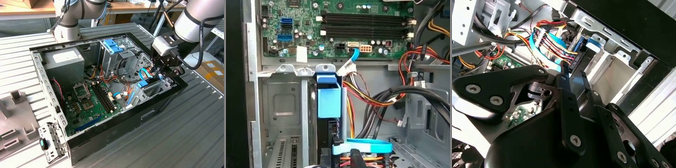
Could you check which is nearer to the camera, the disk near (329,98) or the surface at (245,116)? surface at (245,116)
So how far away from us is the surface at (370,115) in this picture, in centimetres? 28.8
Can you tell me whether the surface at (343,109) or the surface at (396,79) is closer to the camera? surface at (343,109)
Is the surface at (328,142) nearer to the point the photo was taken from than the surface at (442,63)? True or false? true
